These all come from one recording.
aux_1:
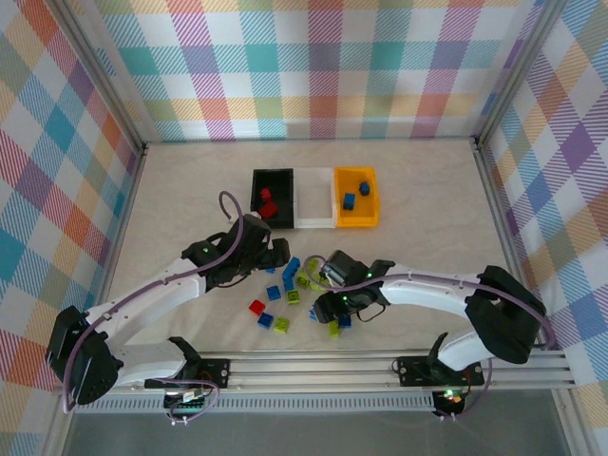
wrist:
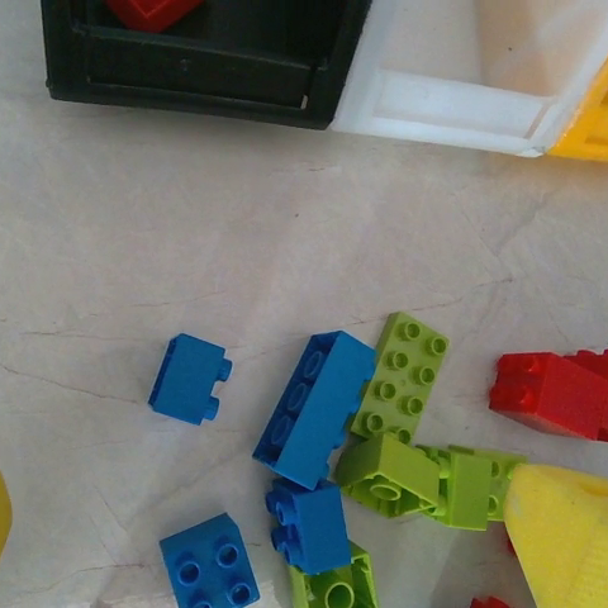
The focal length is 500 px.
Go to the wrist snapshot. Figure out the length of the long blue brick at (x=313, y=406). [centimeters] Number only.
6.3
